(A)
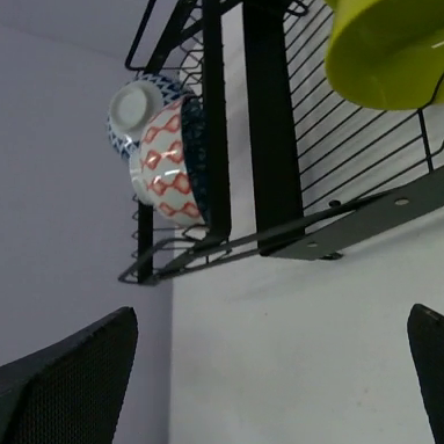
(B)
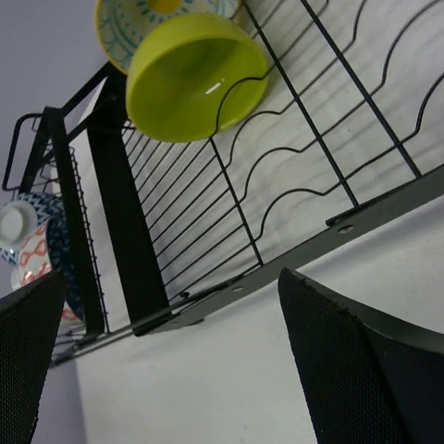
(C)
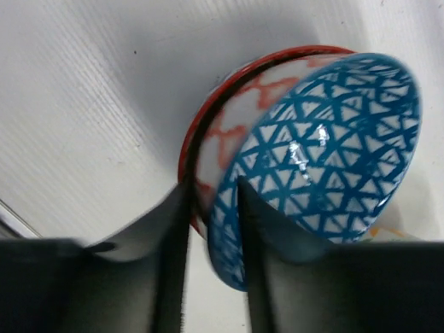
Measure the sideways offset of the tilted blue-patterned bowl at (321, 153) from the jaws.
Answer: right: 6.1cm
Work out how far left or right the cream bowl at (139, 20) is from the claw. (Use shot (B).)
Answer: left: 3.2cm
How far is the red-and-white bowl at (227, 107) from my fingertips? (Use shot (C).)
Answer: 3.0cm
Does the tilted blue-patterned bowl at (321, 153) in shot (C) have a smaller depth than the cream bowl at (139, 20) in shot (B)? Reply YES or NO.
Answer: YES
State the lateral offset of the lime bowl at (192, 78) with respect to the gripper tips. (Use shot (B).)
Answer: right: 1.5cm
